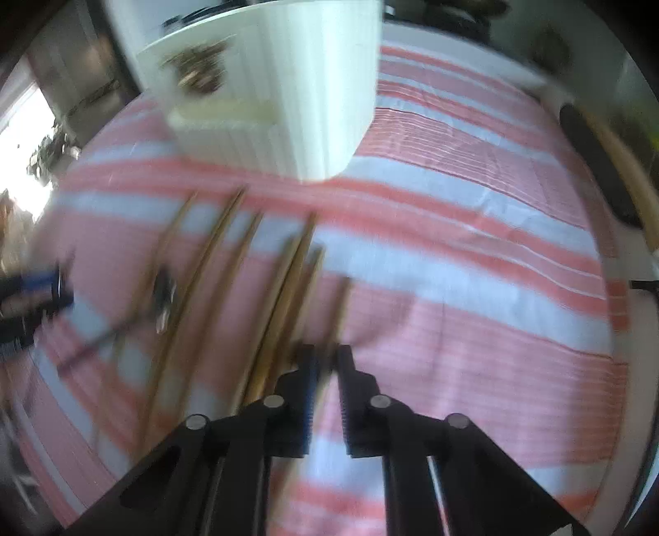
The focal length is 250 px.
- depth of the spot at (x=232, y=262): 152 millimetres.
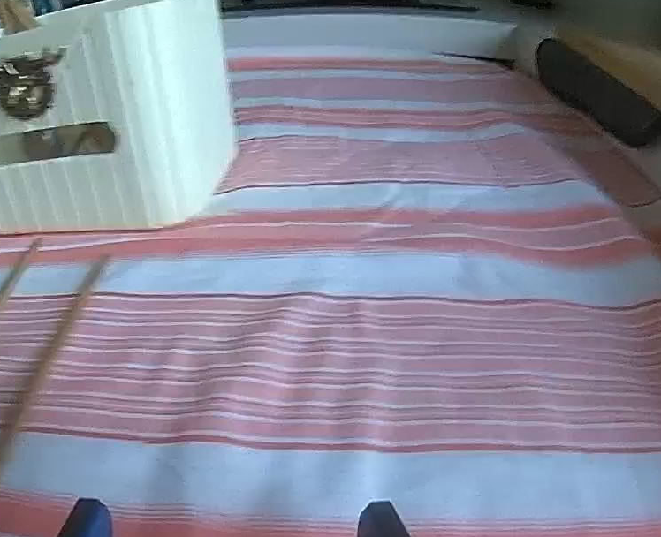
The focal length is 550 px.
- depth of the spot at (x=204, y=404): 185 millimetres.
